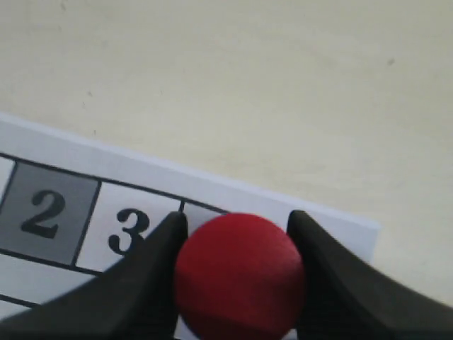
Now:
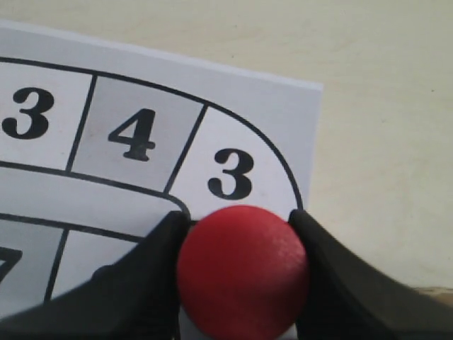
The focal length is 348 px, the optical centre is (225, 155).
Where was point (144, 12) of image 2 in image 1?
[226, 143]
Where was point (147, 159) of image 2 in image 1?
hidden
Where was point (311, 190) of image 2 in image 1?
hidden
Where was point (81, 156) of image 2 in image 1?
hidden
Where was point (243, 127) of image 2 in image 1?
hidden
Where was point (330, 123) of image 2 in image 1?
[382, 259]
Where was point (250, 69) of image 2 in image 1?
[313, 202]
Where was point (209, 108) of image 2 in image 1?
hidden
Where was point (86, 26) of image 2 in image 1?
[178, 154]
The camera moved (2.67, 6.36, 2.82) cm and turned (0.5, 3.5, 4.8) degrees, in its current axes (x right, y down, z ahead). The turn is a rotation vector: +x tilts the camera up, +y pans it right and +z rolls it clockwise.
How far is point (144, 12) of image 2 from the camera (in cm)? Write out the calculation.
Same point in image 1: (226, 143)
Lens distortion: small
With the camera's turn undone = (226, 143) rotated by (-0.5, -3.5, -4.8) degrees = (204, 147)
Parallax in y = 147 - 12 = 135 px
Pixels from centre = 147 - 155 = -8 px
Depth = (focal length * move down - pixels from centre * move ahead) / parallax = (348 * 6.36 - (-8) * 2.82) / 135 = (2213.28 - (-22.56)) / 135 = 2235.84 / 135 = 16.6 cm
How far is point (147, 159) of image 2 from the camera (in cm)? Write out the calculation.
Same point in image 1: hidden, so can't triangulate
Estimated depth ~ 15.0 cm
